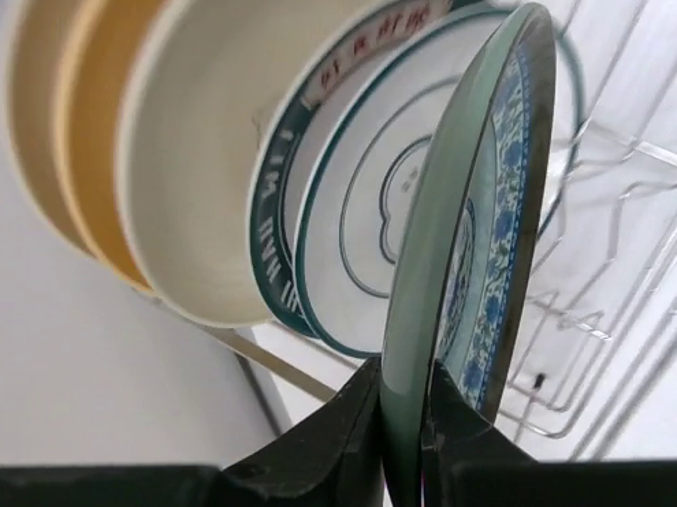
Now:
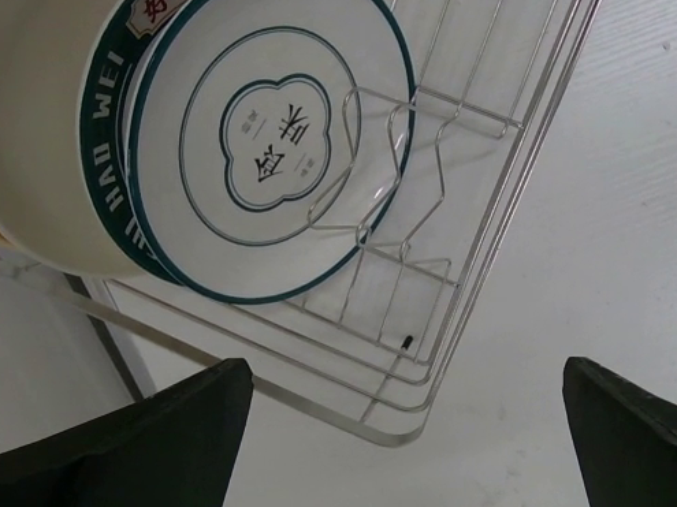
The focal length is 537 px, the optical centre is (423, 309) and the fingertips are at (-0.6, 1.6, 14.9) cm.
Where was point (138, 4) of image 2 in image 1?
[315, 79]
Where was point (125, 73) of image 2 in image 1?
[292, 146]
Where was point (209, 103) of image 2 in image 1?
[374, 169]
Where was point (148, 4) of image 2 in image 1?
[323, 77]
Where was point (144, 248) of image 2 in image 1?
[295, 309]
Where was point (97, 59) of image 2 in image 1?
[273, 141]
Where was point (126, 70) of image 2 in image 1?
[293, 143]
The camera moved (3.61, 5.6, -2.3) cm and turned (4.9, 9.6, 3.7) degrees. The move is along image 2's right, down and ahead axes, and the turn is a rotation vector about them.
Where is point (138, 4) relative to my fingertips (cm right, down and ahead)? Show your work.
Same point in image 1: (315, 79)
Lens distortion: small
With the camera's turn undone = (315, 79) rotated by (-4.9, -9.6, -3.7) degrees = (209, 132)
Shift in y = 132 - 4 = 128 px
Pixels from centre = 132 - 309 = -177 px
Depth = (focal length × move down - pixels from centre × move ahead) / shift = (537 × 5.6 - (-177) × (-2.3)) / 128 = (3007.2 - 407.1) / 128 = 2600.1 / 128 = 20.3 cm
Right of the camera ≈ -10.9 cm
Down from the camera ≈ -11.7 cm
Offset = (right, down, depth) - fingertips = (-10.9, -11.7, 20.3) - (-0.6, 1.6, 14.9) = (-10.3, -13.3, 5.4) cm
Between the fingers? no
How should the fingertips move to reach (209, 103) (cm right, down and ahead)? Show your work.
Same point in image 1: (374, 169)
Lens distortion: small
With the camera's turn undone = (374, 169) rotated by (-4.9, -9.6, -3.7) degrees = (275, 220)
Shift in y = 220 - 103 = 117 px
Pixels from centre = 220 - 309 = -89 px
Depth = (focal length × move down - pixels from centre × move ahead) / shift = (537 × 5.6 - (-89) × (-2.3)) / 117 = (3007.2 - 204.7) / 117 = 2802.5 / 117 = 24.0 cm
Right of the camera ≈ -9.6 cm
Down from the camera ≈ -9.3 cm
Offset = (right, down, depth) - fingertips = (-9.6, -9.3, 24.0) - (-0.6, 1.6, 14.9) = (-9.0, -10.9, 9.1) cm
Between the fingers? no
